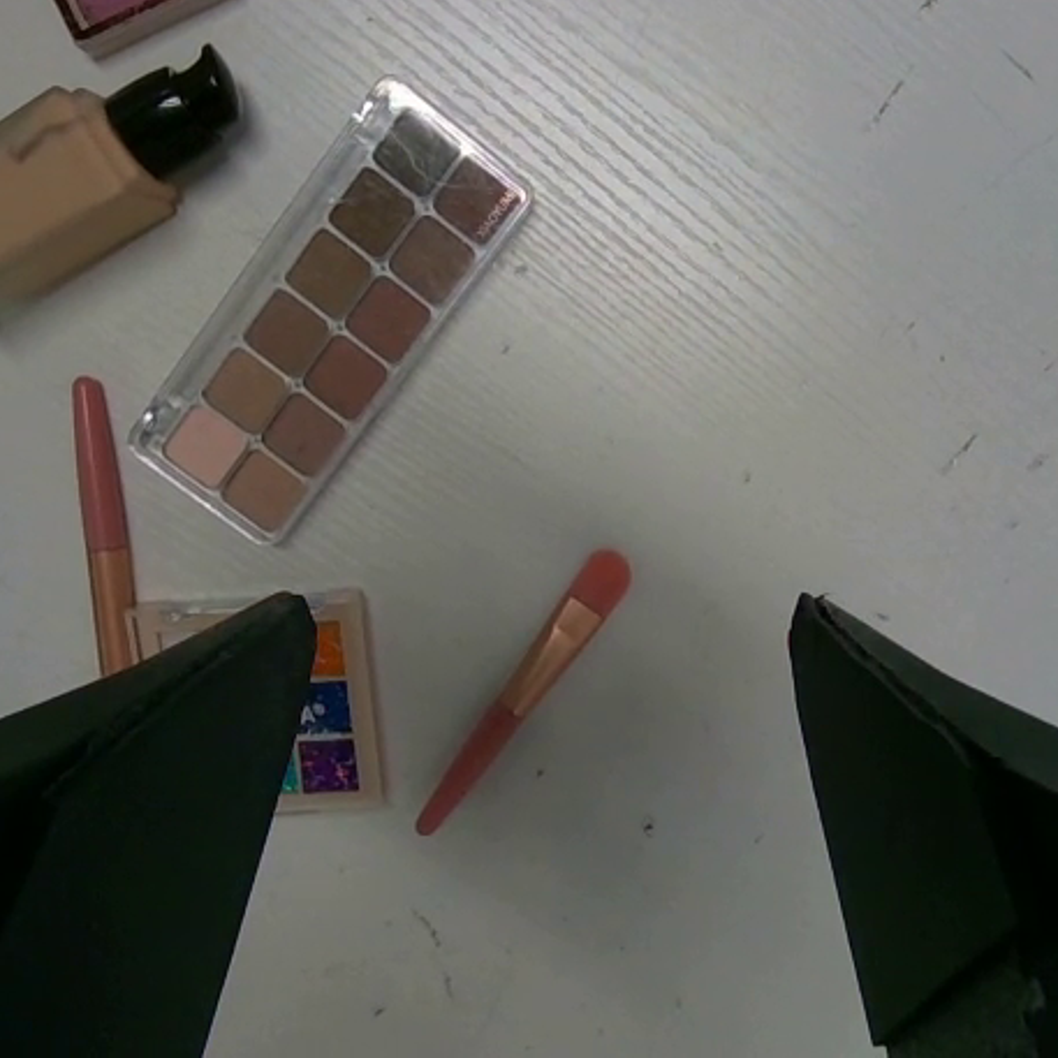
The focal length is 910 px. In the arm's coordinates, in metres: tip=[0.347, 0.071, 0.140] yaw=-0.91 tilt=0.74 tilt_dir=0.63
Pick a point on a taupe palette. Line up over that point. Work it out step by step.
Taupe palette: pixel (329, 304)
Spot straight below the gripper: (557, 507)
Offset right in the image ≈ -0.067 m
Offset up in the image ≈ 0.059 m
Image right, in the arm's axes = (cos(yaw), sin(yaw)) = (cos(-0.91), sin(-0.91)) = (0.614, -0.790)
Image up, in the arm's axes = (-sin(yaw), cos(yaw)) = (0.790, 0.614)
Move = offset right * image right + offset up * image up = -0.067 * (0.614, -0.790) + 0.059 * (0.790, 0.614) = (0.005, 0.089) m
Goal = tip + move = (0.347, 0.071) + (0.005, 0.089) = (0.352, 0.160) m
Distance to move = sqrt(0.005^2 + 0.089^2) = 0.089 m
Lined up already (within 0.02 m)? 0.089 >= 0.02, so no
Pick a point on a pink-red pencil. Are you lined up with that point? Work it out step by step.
Pink-red pencil: pixel (522, 693)
Spot straight below the gripper: (557, 507)
Offset right in the image ≈ -0.011 m
Offset up in the image ≈ -0.058 m
Image right, in the arm's axes = (cos(yaw), sin(yaw)) = (cos(-0.91), sin(-0.91)) = (0.614, -0.790)
Image up, in the arm's axes = (-sin(yaw), cos(yaw)) = (0.790, 0.614)
Move = offset right * image right + offset up * image up = -0.011 * (0.614, -0.790) + (-0.058) * (0.790, 0.614) = (-0.053, -0.027) m
Goal = tip + move = (0.347, 0.071) + (-0.053, -0.027) = (0.294, 0.044) m
Distance to move = sqrt((-0.053)^2 + (-0.027)^2) = 0.059 m
Lined up (within 0.02 m)? 0.059 >= 0.02, so no
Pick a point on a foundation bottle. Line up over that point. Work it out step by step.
Foundation bottle: pixel (21, 200)
Spot straight below the gripper: (557, 507)
Offset right in the image ≈ -0.137 m
Offset up in the image ≈ 0.083 m
Image right, in the arm's axes = (cos(yaw), sin(yaw)) = (cos(-0.91), sin(-0.91)) = (0.614, -0.790)
Image up, in the arm's axes = (-sin(yaw), cos(yaw)) = (0.790, 0.614)
Move = offset right * image right + offset up * image up = -0.137 * (0.614, -0.790) + 0.083 * (0.790, 0.614) = (-0.019, 0.159) m
Goal = tip + move = (0.347, 0.071) + (-0.019, 0.159) = (0.328, 0.230) m
Distance to move = sqrt((-0.019)^2 + 0.159^2) = 0.160 m
Lined up already (within 0.02 m)? 0.160 >= 0.02, so no
